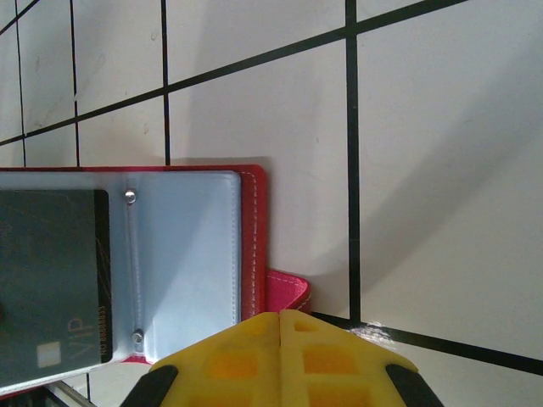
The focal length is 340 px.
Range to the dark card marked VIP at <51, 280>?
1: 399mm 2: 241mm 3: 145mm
3
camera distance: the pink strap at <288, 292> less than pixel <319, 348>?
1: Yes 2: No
2
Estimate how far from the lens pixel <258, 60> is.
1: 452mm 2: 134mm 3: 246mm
2
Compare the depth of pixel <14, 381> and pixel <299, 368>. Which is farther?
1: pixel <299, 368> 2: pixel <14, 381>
2
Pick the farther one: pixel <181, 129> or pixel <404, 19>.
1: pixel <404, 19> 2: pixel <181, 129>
2
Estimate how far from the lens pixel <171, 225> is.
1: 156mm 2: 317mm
1
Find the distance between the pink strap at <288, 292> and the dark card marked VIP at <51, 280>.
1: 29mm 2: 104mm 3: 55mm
2
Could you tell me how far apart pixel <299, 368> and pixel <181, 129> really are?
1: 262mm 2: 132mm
2
